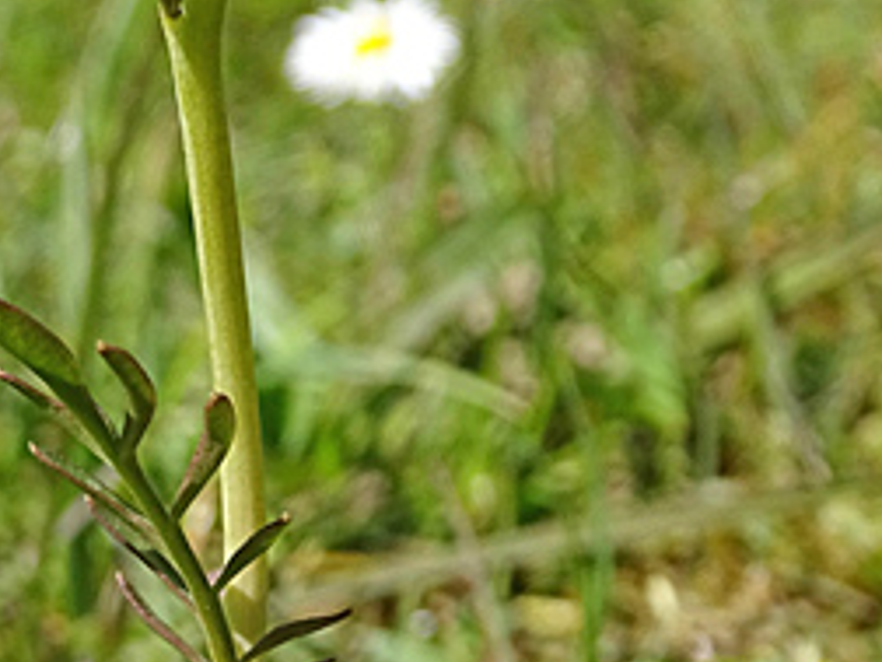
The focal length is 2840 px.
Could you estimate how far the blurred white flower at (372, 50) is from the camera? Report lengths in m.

approx. 0.325 metres

